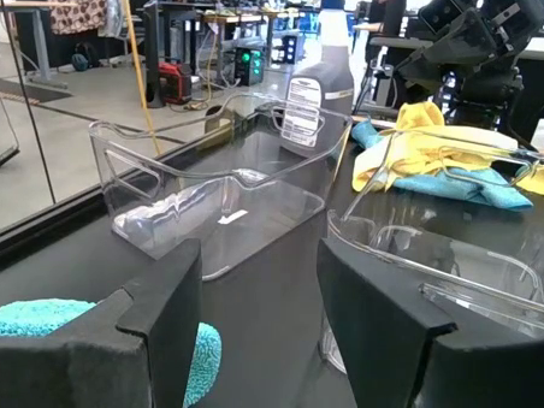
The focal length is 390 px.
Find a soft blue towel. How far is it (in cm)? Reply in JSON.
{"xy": [500, 196], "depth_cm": 47.4}
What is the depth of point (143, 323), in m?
0.06
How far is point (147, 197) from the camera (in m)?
0.34
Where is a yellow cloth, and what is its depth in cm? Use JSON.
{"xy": [421, 153], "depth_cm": 49.1}
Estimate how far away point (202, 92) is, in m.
4.70
